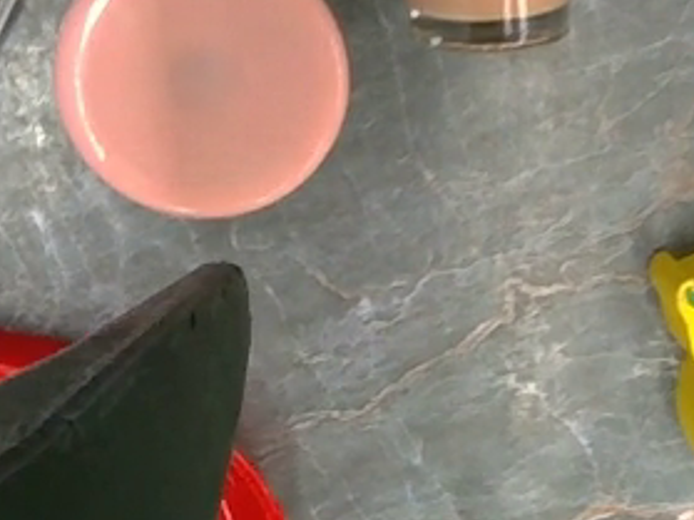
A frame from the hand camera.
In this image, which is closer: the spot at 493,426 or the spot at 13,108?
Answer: spot at 13,108
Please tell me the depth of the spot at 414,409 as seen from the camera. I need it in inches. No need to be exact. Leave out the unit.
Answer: 10
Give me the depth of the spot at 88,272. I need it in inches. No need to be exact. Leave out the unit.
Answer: 9
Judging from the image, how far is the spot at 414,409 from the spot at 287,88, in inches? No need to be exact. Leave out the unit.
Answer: 3
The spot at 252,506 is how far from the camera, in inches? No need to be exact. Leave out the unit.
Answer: 10
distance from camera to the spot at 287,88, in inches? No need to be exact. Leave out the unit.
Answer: 8
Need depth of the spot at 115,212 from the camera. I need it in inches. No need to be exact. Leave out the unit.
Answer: 9
